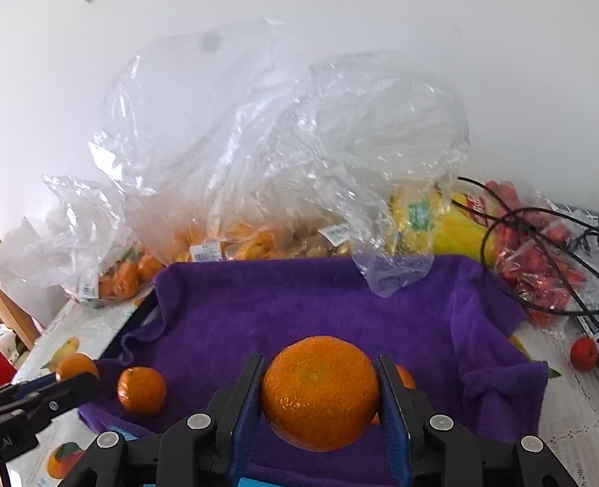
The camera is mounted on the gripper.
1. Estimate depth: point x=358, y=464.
152 millimetres.
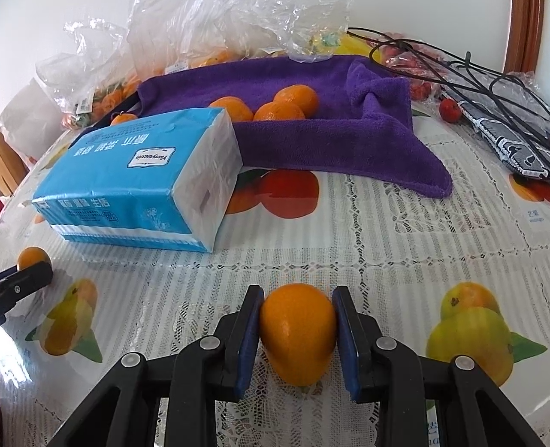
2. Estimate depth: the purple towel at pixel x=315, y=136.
171 millimetres.
